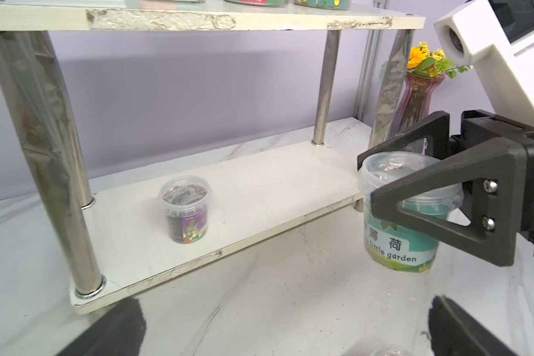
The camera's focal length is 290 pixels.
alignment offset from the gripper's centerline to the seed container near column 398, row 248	75 millimetres right, 60 millimetres down.
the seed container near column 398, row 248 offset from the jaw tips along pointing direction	88 millimetres.
